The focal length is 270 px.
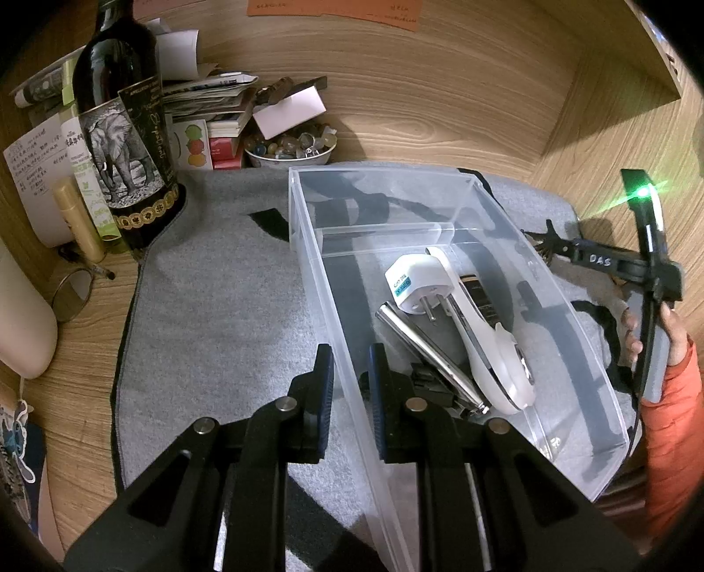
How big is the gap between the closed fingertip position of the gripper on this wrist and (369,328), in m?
0.061

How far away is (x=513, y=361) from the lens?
139mm

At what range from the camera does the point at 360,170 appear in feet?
0.591

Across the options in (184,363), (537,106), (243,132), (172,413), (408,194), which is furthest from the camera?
(537,106)

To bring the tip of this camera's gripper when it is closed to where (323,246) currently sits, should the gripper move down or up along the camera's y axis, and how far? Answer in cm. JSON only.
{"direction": "up", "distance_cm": 6.7}

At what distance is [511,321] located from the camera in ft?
0.641

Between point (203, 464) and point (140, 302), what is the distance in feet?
0.583

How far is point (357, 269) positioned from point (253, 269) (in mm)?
85

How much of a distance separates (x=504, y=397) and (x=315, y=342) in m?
0.128

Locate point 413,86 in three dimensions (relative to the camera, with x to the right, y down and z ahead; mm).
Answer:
(85, -272, 292)

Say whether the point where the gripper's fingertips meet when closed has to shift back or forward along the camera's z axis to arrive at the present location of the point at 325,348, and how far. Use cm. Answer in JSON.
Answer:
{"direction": "back", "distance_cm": 2.1}

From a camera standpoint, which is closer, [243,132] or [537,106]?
[243,132]

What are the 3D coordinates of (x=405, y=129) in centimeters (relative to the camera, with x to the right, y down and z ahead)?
(7.9, -22.9, 34.5)

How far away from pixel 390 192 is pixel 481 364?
14.3 cm

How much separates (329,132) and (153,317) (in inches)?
10.50

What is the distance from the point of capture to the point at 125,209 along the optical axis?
5.80 inches

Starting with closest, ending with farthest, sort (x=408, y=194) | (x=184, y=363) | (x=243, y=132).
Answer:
(x=184, y=363) → (x=408, y=194) → (x=243, y=132)

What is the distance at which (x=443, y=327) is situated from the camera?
0.617 feet

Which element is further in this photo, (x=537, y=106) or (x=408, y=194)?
(x=537, y=106)

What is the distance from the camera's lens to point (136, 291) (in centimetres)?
16.5

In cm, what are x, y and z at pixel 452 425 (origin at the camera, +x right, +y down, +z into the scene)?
(2.8, 4.0, 6.5)

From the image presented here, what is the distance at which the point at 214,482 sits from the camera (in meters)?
0.047

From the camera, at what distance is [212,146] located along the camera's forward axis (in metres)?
0.212

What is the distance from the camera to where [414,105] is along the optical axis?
1.035ft

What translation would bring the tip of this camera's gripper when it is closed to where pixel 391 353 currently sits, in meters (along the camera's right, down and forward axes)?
(0.027, 0.013, 0.050)

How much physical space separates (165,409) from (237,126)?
24.2cm

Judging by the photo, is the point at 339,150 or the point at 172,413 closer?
the point at 172,413
